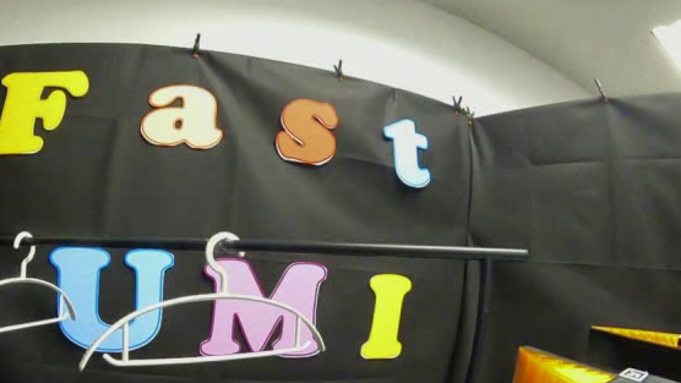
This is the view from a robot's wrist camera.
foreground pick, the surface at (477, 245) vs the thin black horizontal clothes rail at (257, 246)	The thin black horizontal clothes rail at (257, 246)
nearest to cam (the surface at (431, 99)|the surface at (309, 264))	The surface at (309, 264)
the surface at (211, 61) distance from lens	1.151 metres
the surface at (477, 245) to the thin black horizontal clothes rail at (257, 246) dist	0.957 metres
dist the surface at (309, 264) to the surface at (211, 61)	0.778 metres
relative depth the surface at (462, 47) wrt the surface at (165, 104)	1.001 metres
